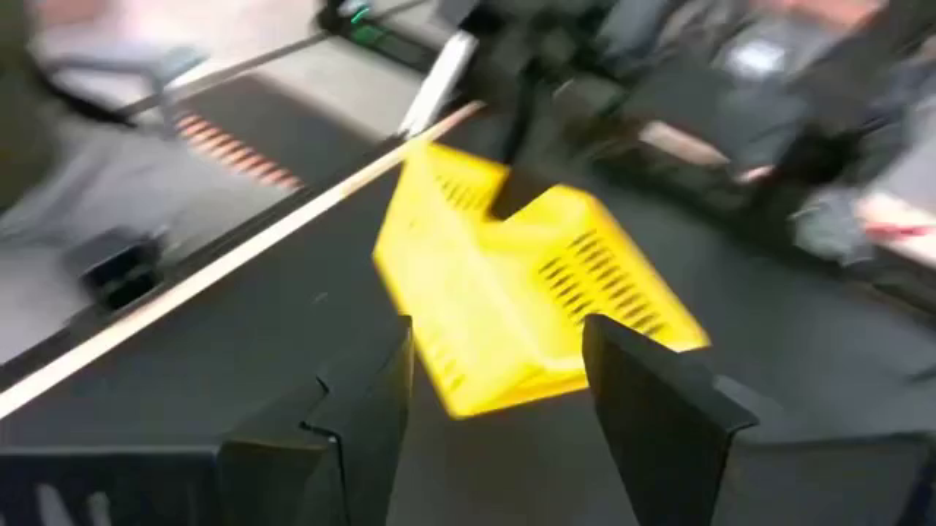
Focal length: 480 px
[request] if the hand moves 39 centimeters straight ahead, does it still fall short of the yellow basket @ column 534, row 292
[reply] No.
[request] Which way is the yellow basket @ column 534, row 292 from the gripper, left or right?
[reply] right
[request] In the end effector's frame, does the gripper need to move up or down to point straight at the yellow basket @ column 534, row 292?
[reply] Down.
